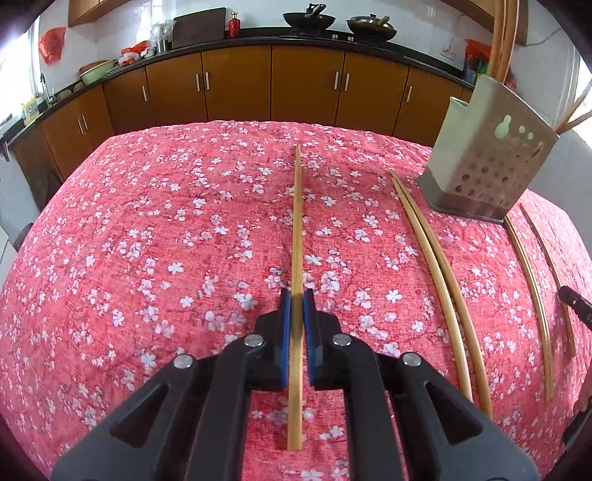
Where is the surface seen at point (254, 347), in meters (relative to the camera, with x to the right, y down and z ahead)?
(-0.013, 0.035, 0.068)

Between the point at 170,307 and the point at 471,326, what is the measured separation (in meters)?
0.197

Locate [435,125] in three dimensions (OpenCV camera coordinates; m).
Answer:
(0.900, -0.748, 1.116)

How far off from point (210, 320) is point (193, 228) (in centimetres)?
7.4

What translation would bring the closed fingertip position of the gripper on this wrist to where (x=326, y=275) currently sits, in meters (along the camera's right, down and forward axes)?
(0.020, -0.014, 0.011)

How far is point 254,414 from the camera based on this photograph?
87 mm

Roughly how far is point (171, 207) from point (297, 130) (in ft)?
0.610

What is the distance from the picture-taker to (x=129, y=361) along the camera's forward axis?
9.3cm

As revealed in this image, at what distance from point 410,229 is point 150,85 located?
1.504m

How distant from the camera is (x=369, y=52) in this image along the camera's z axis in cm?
82.7

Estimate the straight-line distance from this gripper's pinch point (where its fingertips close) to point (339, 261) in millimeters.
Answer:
41

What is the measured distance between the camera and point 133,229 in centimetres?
15.4

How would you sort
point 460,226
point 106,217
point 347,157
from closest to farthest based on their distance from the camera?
1. point 106,217
2. point 460,226
3. point 347,157

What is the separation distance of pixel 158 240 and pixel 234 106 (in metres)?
1.235

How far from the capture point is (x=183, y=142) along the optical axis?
24.5 cm

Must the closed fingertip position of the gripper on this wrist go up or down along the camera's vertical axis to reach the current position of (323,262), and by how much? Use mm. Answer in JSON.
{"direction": "up", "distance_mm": 21}

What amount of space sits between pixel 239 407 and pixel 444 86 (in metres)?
1.577

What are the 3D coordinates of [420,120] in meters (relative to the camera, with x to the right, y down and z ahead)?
(0.782, -0.754, 1.110)

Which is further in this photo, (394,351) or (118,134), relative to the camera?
(118,134)

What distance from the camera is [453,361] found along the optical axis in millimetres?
104

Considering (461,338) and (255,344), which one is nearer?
(255,344)

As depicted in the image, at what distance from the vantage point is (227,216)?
16.8 cm

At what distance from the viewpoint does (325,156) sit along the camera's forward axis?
0.232 metres

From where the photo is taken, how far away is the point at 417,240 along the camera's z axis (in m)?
0.165

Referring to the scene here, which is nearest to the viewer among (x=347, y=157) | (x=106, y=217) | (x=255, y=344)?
(x=255, y=344)

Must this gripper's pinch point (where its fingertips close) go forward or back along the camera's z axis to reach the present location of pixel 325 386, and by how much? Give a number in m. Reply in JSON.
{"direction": "back", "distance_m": 0.068}
